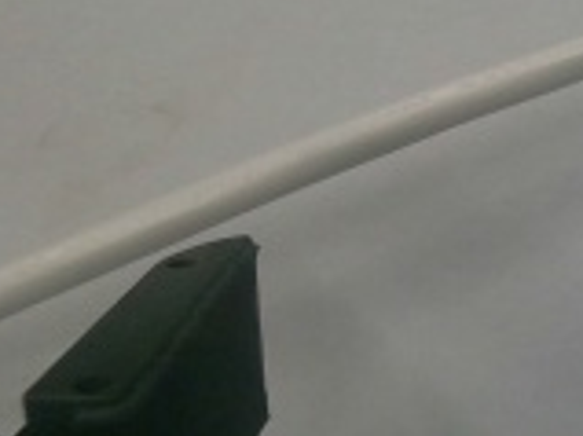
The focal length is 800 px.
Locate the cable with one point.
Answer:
[276,170]

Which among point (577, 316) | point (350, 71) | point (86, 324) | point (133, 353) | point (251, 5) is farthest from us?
point (251, 5)

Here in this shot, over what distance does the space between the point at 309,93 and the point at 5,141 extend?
0.063 metres

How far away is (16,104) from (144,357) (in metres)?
0.124

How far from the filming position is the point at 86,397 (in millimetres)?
67

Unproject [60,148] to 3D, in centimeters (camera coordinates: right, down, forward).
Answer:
(-4.5, -1.4, 17.1)

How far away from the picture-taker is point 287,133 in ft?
0.516

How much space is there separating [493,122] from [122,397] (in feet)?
0.324

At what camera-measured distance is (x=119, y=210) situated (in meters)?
0.156

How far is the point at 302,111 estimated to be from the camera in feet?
0.525

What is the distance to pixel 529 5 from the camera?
162 mm

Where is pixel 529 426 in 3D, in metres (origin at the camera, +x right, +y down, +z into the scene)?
(0.034, 0.030, 0.109)

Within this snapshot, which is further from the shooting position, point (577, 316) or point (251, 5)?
point (251, 5)

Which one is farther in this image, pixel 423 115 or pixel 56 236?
pixel 56 236

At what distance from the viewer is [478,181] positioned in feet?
0.453

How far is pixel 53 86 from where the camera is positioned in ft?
0.603

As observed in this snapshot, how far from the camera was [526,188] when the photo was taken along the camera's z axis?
13.5 cm

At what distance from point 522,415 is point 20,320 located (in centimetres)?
8.6
